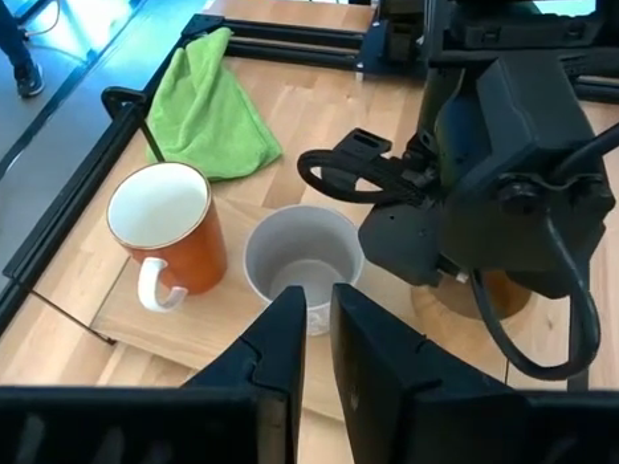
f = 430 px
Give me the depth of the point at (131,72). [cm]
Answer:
Around 215.2 cm.
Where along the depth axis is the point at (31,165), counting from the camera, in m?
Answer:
Around 1.830 m.
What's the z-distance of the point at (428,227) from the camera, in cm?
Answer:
Around 25.7 cm.
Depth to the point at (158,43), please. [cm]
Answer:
Around 227.9 cm.
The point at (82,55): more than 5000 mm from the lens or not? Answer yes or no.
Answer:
No.
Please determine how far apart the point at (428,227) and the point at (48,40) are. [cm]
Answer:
Around 283.9 cm.
